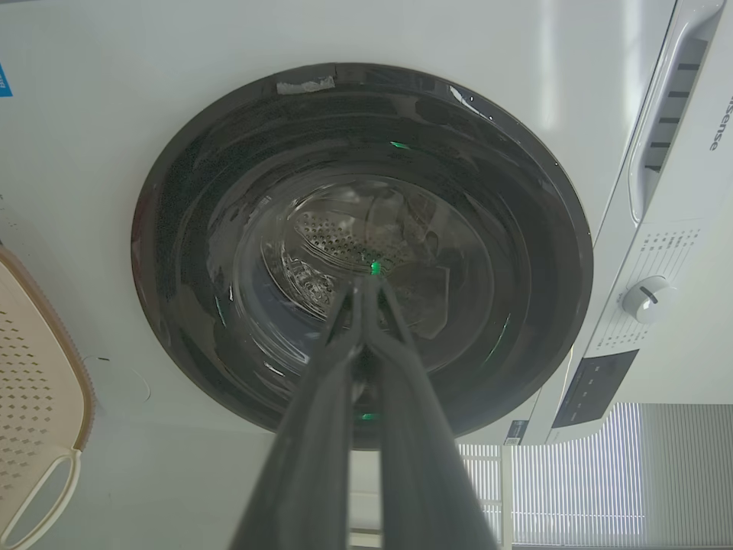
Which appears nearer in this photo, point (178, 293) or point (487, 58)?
point (487, 58)

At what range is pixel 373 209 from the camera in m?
0.430

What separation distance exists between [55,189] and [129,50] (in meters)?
0.198

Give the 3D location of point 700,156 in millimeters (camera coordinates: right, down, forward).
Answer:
(330, -117, 349)

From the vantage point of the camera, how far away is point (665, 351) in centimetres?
58.6

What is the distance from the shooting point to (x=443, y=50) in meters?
0.300

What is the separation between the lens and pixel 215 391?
0.519 metres

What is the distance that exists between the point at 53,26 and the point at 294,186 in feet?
0.852

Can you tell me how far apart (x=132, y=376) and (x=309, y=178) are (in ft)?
1.527

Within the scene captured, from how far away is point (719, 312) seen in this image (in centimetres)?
54.5

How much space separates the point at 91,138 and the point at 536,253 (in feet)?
1.562

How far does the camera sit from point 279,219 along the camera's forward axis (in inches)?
17.10

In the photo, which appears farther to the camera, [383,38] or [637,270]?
[637,270]

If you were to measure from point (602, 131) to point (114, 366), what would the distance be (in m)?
0.724

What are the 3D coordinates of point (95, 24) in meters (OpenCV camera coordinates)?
(-0.243, -0.225, 0.318)

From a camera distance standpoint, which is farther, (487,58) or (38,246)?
(38,246)

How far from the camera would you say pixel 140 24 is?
0.315 meters

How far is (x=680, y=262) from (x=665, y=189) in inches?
4.41

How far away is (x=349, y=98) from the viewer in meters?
0.309

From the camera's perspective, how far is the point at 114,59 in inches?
13.13

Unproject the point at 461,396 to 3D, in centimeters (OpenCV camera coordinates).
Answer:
(12.7, 16.2, 50.3)
